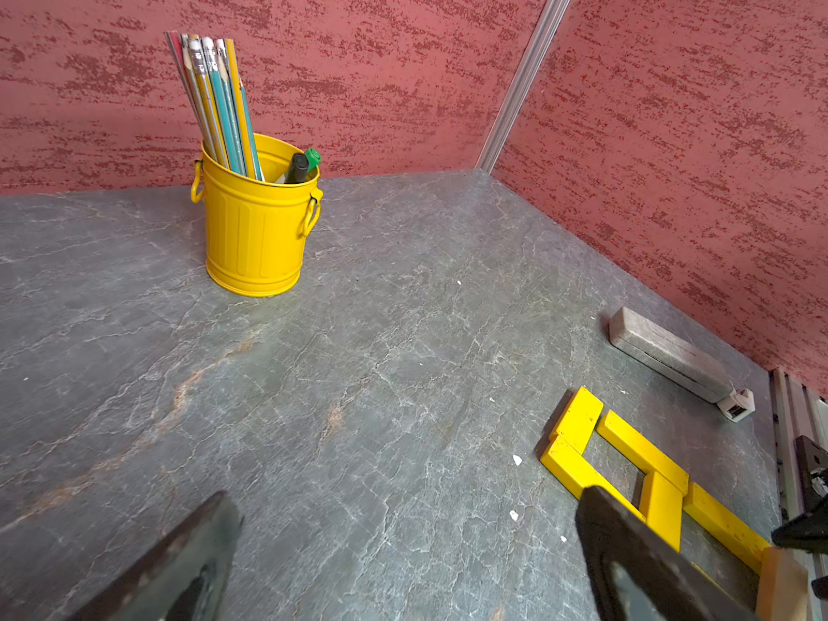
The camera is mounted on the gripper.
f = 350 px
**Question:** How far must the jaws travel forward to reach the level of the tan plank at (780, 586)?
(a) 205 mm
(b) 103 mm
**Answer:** (b)

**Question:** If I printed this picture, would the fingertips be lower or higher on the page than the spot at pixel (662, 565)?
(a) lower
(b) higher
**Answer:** (b)

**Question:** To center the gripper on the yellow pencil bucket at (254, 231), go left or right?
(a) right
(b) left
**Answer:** (b)

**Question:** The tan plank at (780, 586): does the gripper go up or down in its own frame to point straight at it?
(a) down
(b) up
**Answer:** (a)

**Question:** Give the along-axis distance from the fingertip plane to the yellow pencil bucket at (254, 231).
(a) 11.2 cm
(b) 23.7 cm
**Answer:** (b)

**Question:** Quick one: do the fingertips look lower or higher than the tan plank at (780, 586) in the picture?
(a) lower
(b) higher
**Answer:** (b)

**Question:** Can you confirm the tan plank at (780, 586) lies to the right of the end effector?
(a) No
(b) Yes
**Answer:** (b)

